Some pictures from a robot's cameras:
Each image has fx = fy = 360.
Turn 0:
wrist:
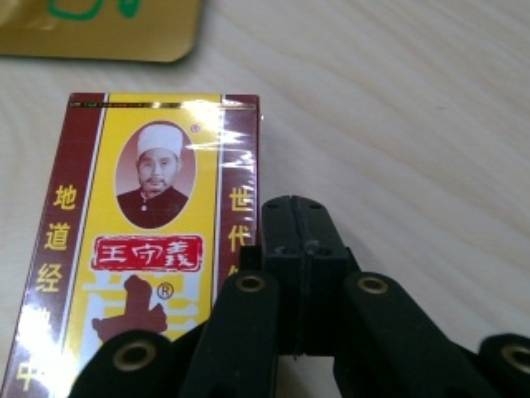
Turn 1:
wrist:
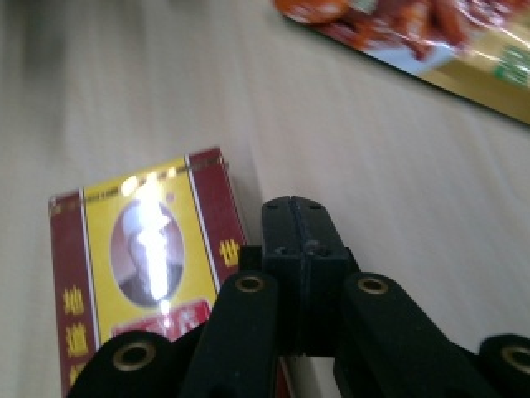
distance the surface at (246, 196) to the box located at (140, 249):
4.4 cm
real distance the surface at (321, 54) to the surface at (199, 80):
5.3 cm
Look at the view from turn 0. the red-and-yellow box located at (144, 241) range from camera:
10.2 cm
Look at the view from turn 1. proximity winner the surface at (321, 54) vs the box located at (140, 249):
the box located at (140, 249)
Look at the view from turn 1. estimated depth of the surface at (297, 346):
7.7 cm
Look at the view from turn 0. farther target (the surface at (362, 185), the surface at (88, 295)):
the surface at (362, 185)
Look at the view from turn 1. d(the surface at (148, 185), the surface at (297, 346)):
6.4 cm
